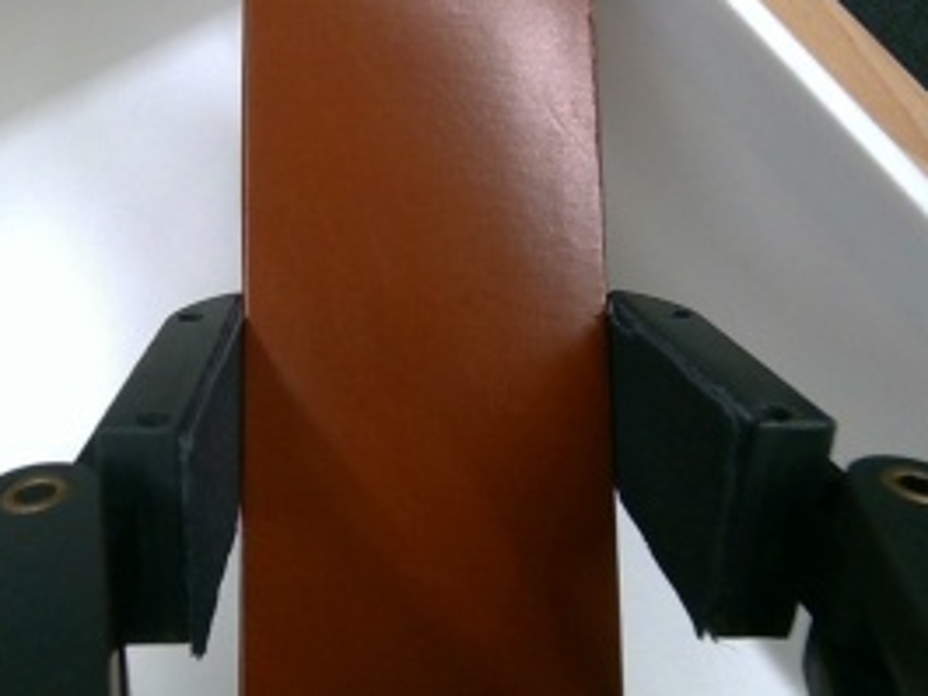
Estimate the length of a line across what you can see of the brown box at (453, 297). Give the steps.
Physical size ≈ 4.3 cm
Edges: (250, 297), (600, 297)
Apparent size = 600 − 250 = 350 px
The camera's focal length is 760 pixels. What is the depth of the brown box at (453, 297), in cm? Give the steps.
Depth = focal length × physical size / apparent size = 760 × 4.3 / 350 = 9.3 cm
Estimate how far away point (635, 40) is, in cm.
13.5
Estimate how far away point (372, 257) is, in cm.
9.4
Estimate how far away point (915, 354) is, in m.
0.12
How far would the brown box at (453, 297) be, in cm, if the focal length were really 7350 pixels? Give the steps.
Depth = focal length × physical size / apparent size = 7350 × 4.3 / 350 = 90.3 cm
